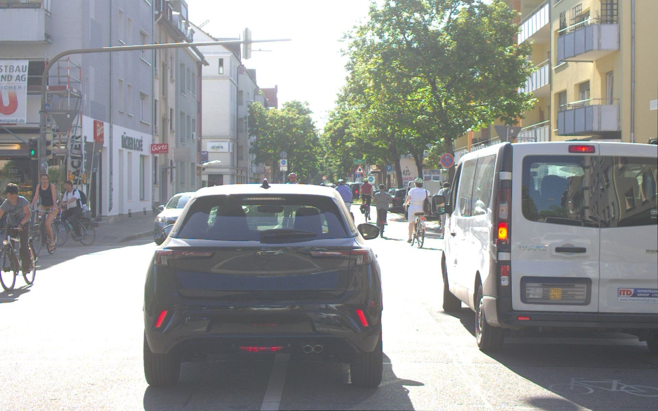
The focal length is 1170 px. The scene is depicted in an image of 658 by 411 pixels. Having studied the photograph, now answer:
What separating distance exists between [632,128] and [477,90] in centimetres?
931

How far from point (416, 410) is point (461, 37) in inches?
1622

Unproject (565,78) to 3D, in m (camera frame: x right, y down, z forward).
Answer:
(10.58, -5.42, 51.99)

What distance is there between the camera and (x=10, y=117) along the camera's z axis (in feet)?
124

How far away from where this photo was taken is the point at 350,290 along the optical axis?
8182 millimetres

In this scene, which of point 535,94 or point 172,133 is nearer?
point 535,94

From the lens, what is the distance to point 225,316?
8094 mm

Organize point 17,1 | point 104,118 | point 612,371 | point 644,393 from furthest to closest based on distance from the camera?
point 104,118 → point 17,1 → point 612,371 → point 644,393

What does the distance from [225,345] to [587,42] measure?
36.2 meters

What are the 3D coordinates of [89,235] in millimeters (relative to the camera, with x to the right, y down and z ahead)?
(-6629, 947, 32822)

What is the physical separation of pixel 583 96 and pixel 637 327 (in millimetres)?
39660

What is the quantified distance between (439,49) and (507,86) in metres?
3.11

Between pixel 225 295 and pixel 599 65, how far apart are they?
39437 millimetres

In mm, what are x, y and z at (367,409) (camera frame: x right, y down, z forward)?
(280, 1436, 8152)

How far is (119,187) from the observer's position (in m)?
44.9

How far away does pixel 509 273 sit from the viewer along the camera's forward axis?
1001 centimetres

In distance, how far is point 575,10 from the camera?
165ft

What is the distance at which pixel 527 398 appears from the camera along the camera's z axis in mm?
8763

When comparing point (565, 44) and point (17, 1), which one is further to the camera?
point (565, 44)

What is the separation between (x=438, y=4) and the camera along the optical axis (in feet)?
159

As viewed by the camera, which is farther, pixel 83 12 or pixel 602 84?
pixel 602 84

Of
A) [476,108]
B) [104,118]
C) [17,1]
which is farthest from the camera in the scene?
[476,108]

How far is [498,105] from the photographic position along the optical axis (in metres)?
53.8
